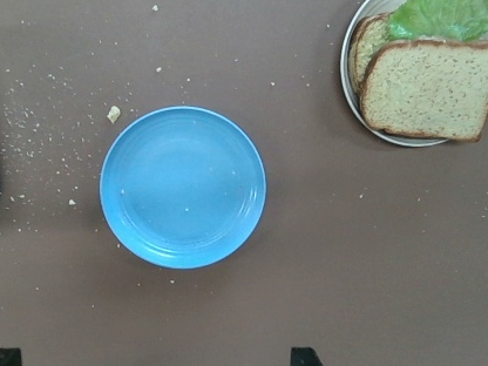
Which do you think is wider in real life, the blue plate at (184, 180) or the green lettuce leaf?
the blue plate
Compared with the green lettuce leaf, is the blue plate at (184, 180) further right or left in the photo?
left
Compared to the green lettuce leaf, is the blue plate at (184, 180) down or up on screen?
down
